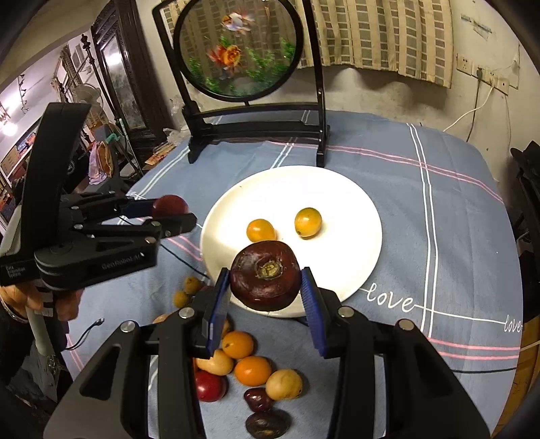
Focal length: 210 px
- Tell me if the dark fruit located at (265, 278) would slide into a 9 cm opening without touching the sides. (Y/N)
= Y.
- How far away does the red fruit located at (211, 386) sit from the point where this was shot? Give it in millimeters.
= 166
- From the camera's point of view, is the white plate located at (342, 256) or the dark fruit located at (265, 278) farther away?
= white plate
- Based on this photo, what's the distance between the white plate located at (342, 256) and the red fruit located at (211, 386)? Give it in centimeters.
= 22.8
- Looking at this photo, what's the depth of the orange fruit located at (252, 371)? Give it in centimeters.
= 17.4
